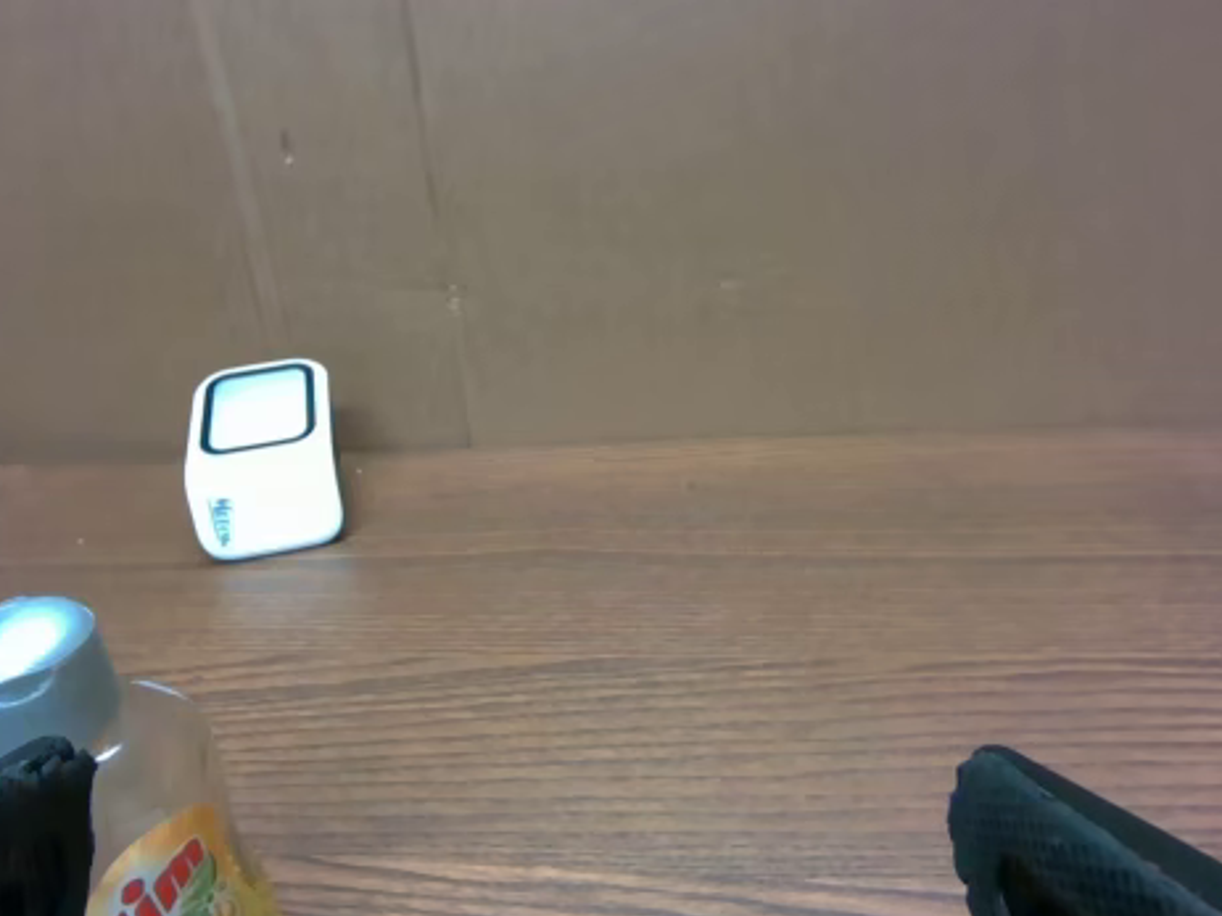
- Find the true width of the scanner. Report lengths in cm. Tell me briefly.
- The scanner is roughly 8.9 cm across.
